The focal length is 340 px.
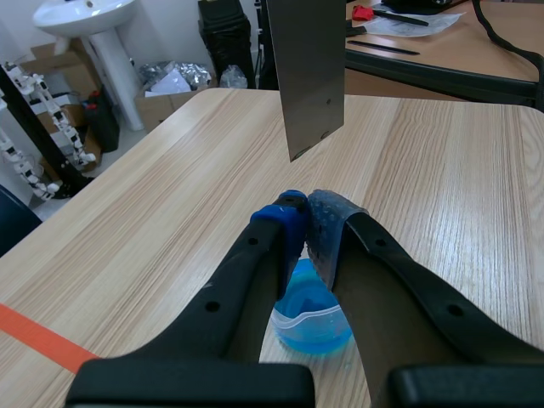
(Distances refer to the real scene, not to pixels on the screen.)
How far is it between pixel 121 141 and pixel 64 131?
46.1cm

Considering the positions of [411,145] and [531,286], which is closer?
[531,286]

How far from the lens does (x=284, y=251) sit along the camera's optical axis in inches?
4.20

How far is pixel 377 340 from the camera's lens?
0.085 m

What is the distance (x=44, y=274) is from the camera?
1.253ft

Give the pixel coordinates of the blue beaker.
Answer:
[310,318]

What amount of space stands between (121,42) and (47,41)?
433 mm

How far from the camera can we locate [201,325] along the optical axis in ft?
0.205

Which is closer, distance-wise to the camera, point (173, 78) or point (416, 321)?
point (416, 321)

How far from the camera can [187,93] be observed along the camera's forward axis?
211.7 cm

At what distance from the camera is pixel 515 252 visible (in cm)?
31.7

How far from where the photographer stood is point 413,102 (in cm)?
55.0

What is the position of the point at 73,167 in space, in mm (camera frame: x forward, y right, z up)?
(1811, -1101, 235)

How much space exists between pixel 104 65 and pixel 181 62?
507 mm

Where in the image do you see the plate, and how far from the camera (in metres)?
[310, 76], 0.164 metres

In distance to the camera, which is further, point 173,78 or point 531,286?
point 173,78

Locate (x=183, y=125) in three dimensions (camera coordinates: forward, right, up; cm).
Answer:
(60.3, -16.6, 15.3)

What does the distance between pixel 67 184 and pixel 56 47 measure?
94.9cm

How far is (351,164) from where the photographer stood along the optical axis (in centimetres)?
45.0
